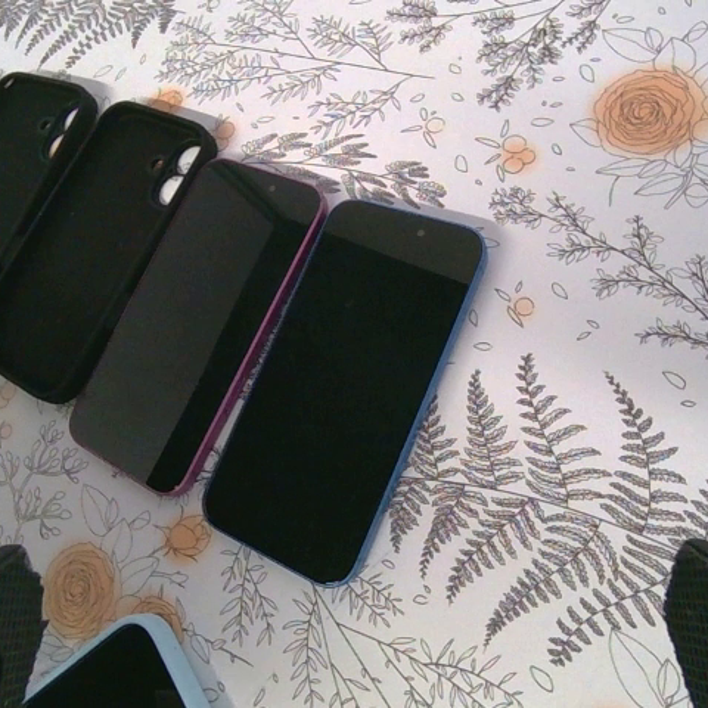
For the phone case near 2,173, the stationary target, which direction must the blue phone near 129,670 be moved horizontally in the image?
left
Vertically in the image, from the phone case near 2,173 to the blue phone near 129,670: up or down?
down
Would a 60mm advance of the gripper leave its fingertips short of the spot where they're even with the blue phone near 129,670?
yes
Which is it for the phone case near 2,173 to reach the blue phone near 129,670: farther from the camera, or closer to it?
closer
